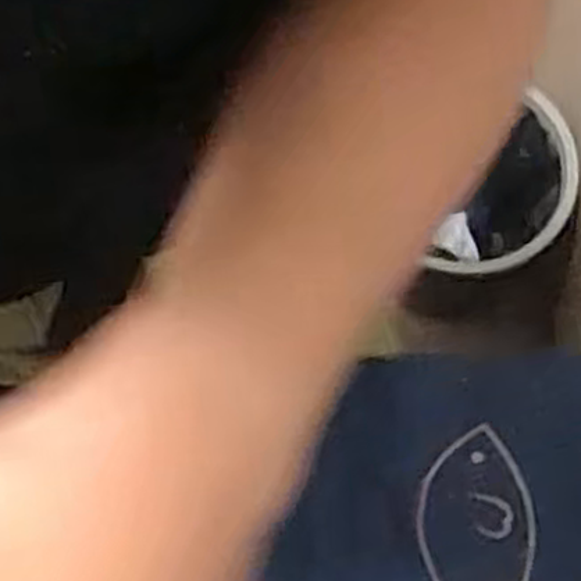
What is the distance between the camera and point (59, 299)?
533 mm

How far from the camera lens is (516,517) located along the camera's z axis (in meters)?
0.838

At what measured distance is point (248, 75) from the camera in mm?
298

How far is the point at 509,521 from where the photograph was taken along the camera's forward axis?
839 millimetres

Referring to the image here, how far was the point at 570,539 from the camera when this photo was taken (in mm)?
830

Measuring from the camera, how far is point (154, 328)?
0.695 ft

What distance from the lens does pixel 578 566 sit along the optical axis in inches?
32.42

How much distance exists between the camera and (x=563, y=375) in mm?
916

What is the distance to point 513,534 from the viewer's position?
32.97 inches
